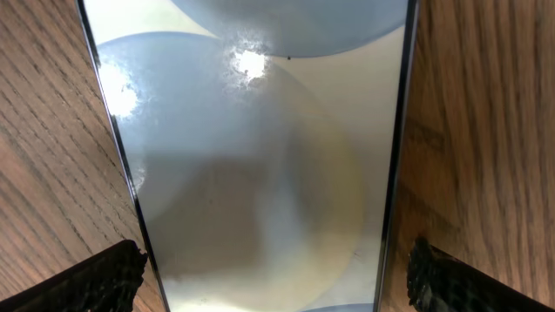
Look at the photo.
Under 7 in from the camera, pixel (484, 264)? True or false? -> true
Please tell me the depth of pixel (455, 159) as seen from the camera. Give it in inches. Number only. -> 3.2
Depth to pixel (440, 145), please. Give it in inches. Number only. -> 3.1
Camera-to-pixel (208, 137) range, in inches? Number only. -> 3.1
From the camera, how far is pixel (196, 204), in inches? Number only. -> 3.5
What's the distance to pixel (260, 98) from the camera position, in inches? Number only. -> 2.9
From the camera, how far is pixel (152, 195), in inches? Number only. -> 3.5
